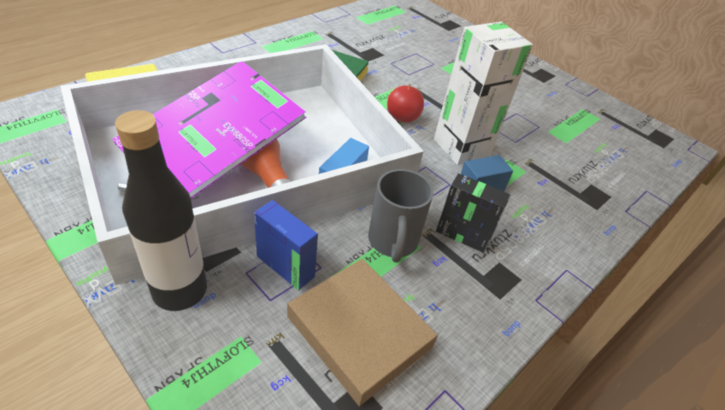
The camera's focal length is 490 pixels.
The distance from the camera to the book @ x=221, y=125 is 656 millimeters.
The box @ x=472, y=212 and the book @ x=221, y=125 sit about 346 millimeters from each other.
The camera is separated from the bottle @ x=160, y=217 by 437 millimeters.
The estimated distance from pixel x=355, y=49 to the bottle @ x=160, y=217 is 657 millimeters.
